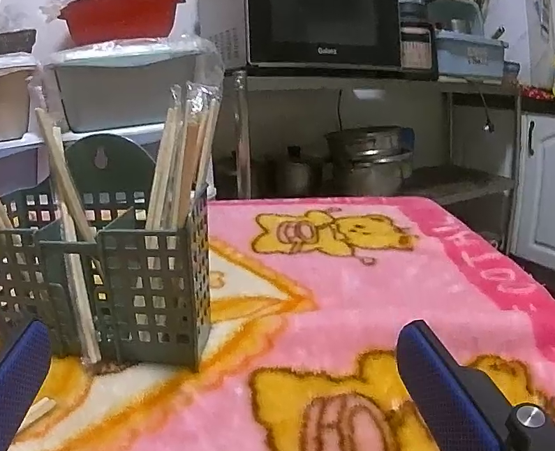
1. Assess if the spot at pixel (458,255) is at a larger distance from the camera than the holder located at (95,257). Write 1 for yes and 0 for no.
1
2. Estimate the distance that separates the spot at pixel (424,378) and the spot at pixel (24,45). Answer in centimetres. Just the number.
96.6
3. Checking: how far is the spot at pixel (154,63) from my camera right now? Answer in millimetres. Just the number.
803
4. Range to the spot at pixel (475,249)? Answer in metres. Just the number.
0.470
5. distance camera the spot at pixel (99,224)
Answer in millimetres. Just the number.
332
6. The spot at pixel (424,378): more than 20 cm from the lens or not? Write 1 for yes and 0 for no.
0
